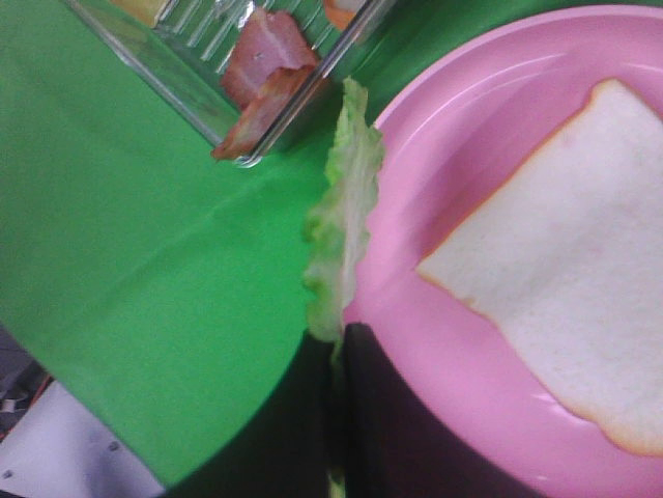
The camera sees the point at (135,434) at a depth of 300 millimeters.
The camera sees the point at (217,328) at a depth of 276 millimeters.
The camera sees the point at (201,263) at a depth of 274 millimeters.
The camera sees the point at (265,59) at a depth of 237 millimeters.
The camera sees the point at (653,340) at a depth of 198 millimeters.
